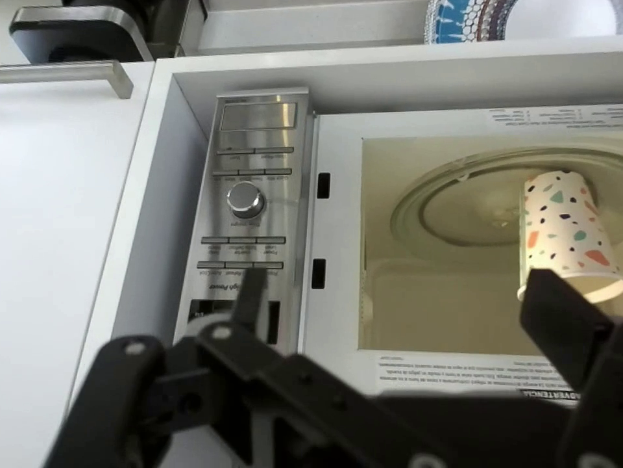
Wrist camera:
Prompt: Which sits closer to the camera, the spot at pixel <202, 404> or the cup located at <565, 223>, in this frame? Answer in a sentence.
Response: Between the spot at pixel <202, 404> and the cup located at <565, 223>, the one that comes first in depth is the spot at pixel <202, 404>.

Prompt: How far into the scene is the spot at pixel <424, 442>, counting from the camera? Answer in a sentence.
Response: The range from the camera to the spot at pixel <424, 442> is 7.4 centimeters.

Prompt: Range to the spot at pixel <304, 396>? Answer in a sentence.
Response: Relative to the camera, the spot at pixel <304, 396> sits at a depth of 8.7 centimeters.

Prompt: Work out how far the spot at pixel <561, 247> is from the camera's viewpoint. Answer in a sentence.
Response: Relative to the camera, the spot at pixel <561, 247> sits at a depth of 42.3 centimeters.

Prompt: Assess if the spot at pixel <240, 261> is at a larger distance from the camera than the spot at pixel <549, 174>.
Response: no

Prompt: What's the depth to the spot at pixel <204, 421>? Answer in a sentence.
Response: The depth of the spot at pixel <204, 421> is 11.4 centimeters.

Prompt: Give me the direct distance from the spot at pixel <304, 396> to the cup located at <565, 223>. Answer in a sentence.
Response: From the spot at pixel <304, 396> to the cup located at <565, 223> it is 41.7 centimeters.

Prompt: What's the straight distance from the spot at pixel <424, 442> over to the spot at pixel <204, 421>? Answer in a sentence.
Response: The distance from the spot at pixel <424, 442> to the spot at pixel <204, 421> is 6.1 centimeters.

